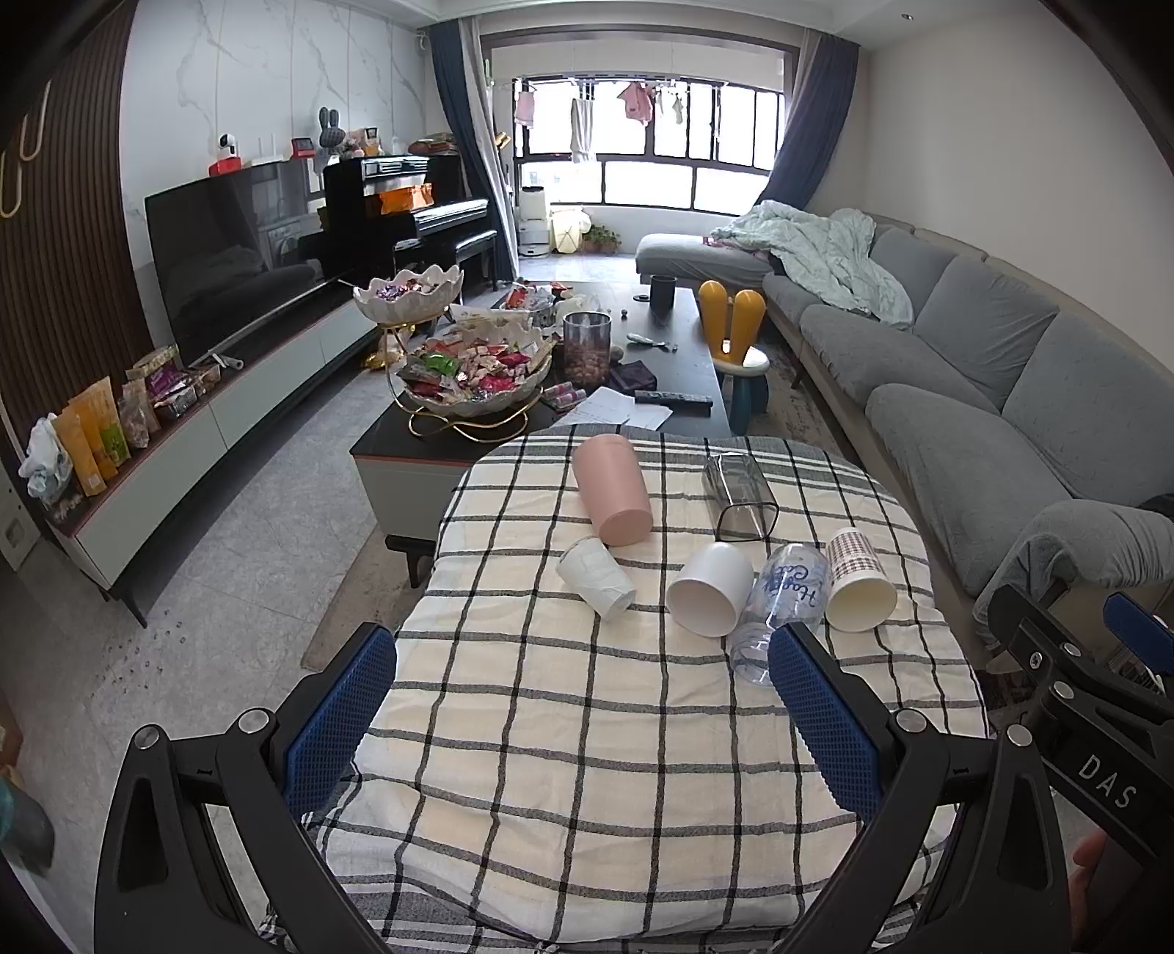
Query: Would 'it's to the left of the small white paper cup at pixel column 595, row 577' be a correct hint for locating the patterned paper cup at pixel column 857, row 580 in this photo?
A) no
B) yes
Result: A
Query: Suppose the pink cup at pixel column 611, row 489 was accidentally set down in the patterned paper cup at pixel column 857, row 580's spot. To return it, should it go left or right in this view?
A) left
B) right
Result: A
